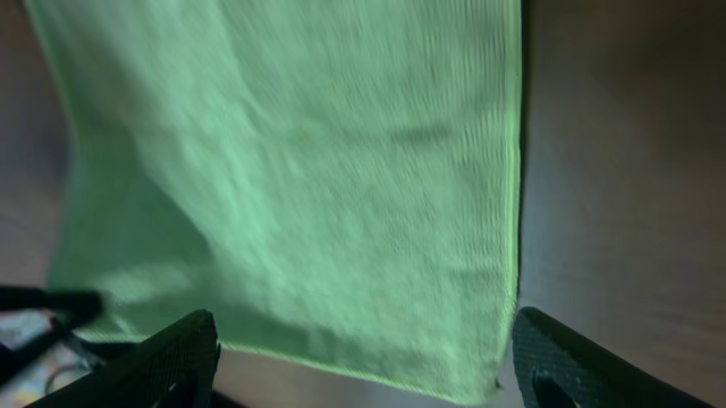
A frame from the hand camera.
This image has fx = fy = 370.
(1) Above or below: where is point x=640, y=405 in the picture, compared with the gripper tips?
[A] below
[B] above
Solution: A
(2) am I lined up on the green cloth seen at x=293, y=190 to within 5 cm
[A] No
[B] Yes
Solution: B
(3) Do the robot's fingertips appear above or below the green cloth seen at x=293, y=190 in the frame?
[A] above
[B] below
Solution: B
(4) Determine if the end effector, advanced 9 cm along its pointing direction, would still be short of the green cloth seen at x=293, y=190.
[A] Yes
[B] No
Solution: A
